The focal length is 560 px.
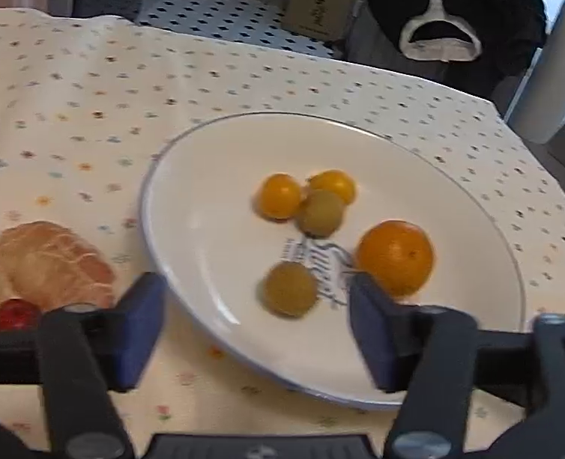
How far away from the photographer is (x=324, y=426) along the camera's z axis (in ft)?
0.773

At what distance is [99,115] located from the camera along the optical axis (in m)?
0.359

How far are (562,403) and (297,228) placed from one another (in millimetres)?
261

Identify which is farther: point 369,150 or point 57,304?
point 369,150

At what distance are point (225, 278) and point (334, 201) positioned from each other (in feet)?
0.262

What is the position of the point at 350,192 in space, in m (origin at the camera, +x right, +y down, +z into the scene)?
(0.041, -0.022, 0.333)

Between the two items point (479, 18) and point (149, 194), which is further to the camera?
point (479, 18)

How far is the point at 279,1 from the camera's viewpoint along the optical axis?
2.612 metres

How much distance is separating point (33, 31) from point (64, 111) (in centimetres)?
11.4

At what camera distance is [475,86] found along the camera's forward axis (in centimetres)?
118.7

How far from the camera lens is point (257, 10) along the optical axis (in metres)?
2.560

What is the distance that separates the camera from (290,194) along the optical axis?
315mm

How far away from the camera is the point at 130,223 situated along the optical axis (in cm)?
29.7

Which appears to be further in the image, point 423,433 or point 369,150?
point 369,150

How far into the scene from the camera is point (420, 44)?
1.150 meters

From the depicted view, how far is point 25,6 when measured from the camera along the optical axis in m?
1.117

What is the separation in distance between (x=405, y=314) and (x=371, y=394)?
12.9 cm

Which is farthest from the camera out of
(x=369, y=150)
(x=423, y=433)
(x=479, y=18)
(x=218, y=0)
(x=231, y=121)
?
(x=218, y=0)

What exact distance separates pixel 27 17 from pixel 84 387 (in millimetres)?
453

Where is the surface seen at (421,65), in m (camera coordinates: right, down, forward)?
(0.323, -0.370, 1.217)

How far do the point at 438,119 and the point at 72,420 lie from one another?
19.24 inches

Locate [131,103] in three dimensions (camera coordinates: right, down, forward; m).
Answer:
(-0.107, -0.088, 0.379)

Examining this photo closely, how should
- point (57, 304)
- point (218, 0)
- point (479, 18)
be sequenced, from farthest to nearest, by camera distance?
point (218, 0) > point (479, 18) > point (57, 304)
